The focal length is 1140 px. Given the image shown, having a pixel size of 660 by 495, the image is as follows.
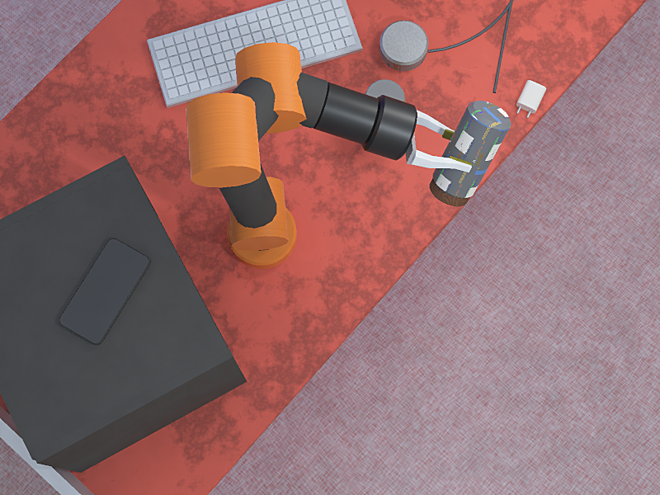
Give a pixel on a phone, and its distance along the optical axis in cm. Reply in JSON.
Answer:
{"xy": [105, 291], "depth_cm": 161.8}

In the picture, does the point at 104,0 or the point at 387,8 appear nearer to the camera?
the point at 387,8

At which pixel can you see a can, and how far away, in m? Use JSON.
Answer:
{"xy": [403, 45], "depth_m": 1.987}

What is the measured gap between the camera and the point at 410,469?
2.633 m

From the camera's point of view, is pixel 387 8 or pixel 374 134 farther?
pixel 387 8

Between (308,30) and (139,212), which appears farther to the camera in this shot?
(308,30)

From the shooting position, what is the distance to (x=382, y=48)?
198.8 cm

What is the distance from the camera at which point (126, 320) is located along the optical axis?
1.616 m

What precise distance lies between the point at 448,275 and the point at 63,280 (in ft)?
4.247

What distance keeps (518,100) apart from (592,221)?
0.870m

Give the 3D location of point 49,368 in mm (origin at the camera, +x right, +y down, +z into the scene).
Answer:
(-393, 169, 1600)

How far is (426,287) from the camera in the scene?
8.969 feet

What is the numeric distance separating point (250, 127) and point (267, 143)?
54.8cm

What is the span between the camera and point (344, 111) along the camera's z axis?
1.534 metres

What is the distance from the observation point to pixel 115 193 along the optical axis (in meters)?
1.660

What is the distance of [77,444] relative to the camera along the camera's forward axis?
5.232 ft

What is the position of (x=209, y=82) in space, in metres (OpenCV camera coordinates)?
(-0.209, -0.287, 1.993)

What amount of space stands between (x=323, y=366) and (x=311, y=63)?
913 millimetres

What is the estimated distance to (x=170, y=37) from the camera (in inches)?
79.11
